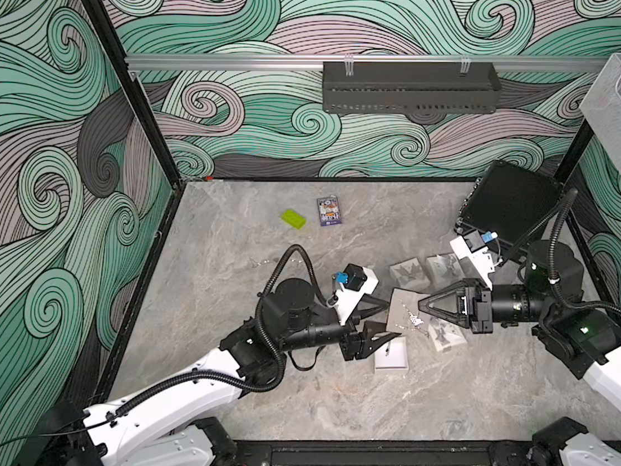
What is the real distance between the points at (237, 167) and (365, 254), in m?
0.488
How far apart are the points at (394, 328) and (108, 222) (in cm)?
73.2
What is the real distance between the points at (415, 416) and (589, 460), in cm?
31.3
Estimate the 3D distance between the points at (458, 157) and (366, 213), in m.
0.335
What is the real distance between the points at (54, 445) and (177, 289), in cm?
57.1
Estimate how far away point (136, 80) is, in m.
1.009
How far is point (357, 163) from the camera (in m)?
1.240
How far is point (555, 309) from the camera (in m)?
0.541
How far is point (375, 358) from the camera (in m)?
0.869
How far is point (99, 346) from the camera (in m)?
0.911
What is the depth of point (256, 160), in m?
1.235
